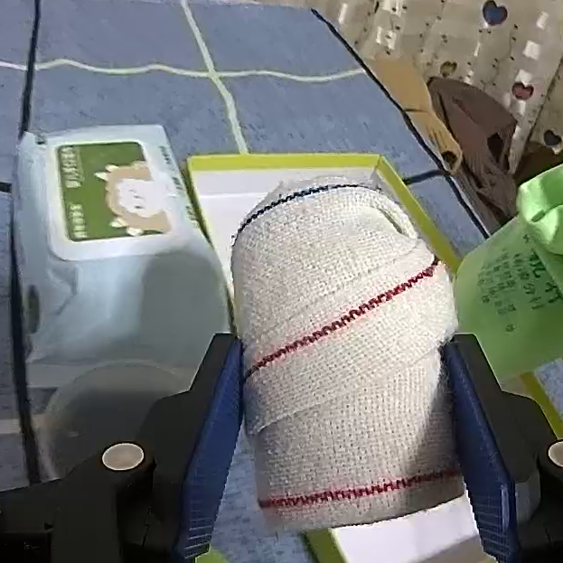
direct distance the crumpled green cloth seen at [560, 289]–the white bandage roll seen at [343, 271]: 12.0 centimetres
